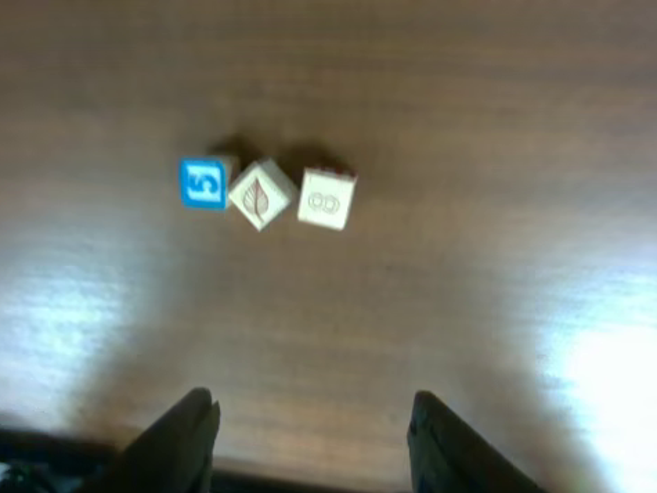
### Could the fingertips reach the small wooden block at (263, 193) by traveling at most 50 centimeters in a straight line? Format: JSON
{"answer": true}

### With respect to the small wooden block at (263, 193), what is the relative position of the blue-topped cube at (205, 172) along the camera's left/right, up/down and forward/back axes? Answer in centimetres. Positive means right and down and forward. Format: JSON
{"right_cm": -4.0, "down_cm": -1.5, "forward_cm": 0.5}

